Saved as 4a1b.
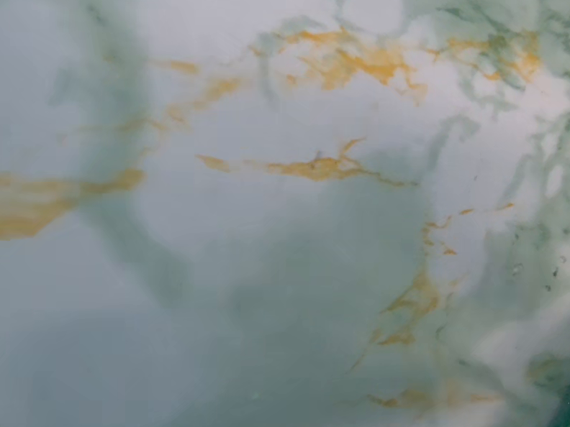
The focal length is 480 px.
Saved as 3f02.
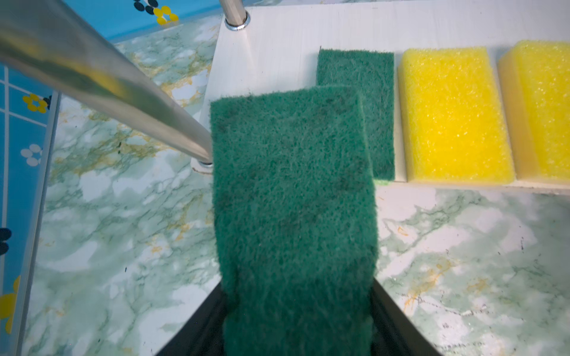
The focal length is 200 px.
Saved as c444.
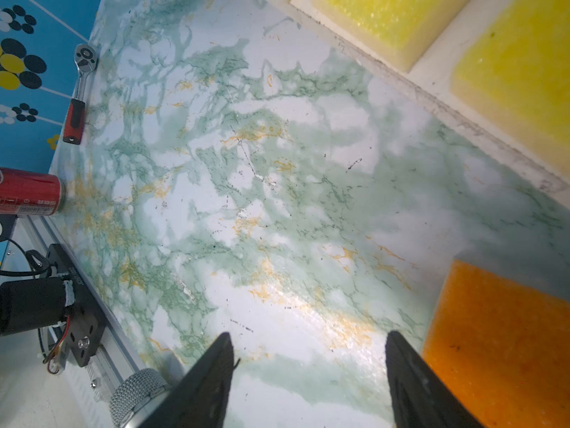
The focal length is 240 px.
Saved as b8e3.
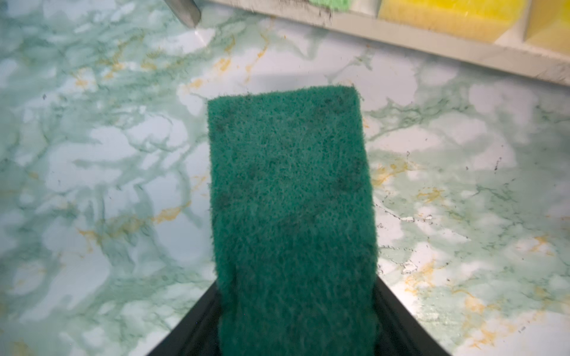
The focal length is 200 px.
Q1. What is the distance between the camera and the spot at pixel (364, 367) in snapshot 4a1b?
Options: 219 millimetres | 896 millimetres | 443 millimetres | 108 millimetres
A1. 108 millimetres

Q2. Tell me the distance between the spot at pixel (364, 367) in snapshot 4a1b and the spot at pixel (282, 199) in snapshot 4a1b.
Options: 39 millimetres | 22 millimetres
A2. 39 millimetres

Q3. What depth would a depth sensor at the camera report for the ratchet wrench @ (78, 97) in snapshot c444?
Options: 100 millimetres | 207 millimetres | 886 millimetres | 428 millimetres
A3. 428 millimetres

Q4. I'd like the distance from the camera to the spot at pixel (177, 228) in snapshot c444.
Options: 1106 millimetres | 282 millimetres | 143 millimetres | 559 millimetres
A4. 282 millimetres

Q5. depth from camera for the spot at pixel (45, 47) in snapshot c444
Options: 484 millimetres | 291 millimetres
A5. 484 millimetres

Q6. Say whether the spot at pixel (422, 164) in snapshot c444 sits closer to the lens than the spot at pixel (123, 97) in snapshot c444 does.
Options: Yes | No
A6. Yes

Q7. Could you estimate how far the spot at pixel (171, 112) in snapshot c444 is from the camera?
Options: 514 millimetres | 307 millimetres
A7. 307 millimetres

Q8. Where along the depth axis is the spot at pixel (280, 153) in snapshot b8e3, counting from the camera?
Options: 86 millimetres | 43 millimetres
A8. 86 millimetres

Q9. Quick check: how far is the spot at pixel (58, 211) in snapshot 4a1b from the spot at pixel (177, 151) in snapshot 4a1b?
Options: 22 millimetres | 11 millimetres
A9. 22 millimetres

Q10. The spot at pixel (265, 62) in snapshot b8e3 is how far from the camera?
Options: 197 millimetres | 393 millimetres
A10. 197 millimetres

